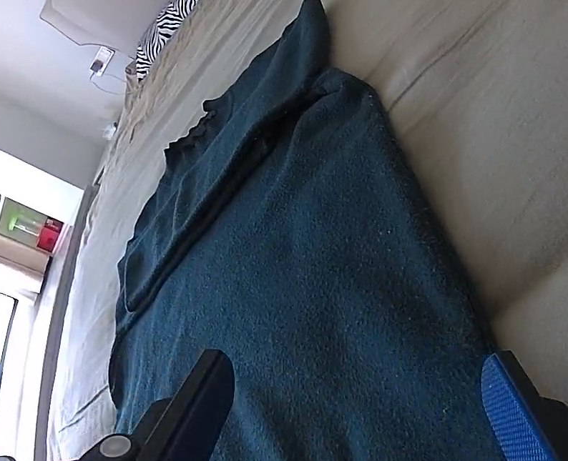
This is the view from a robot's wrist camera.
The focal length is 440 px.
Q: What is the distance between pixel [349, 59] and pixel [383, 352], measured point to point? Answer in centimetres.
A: Roughly 25.2 cm in a straight line.
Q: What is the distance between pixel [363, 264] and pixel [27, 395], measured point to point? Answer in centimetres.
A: Roughly 230.7 cm in a straight line.
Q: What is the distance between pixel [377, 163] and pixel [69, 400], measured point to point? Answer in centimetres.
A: Roughly 76.8 cm in a straight line.
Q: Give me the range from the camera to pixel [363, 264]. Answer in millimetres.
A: About 239 mm from the camera.
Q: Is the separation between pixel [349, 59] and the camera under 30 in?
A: Yes.
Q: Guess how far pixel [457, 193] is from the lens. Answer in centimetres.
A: Approximately 20.7 cm.
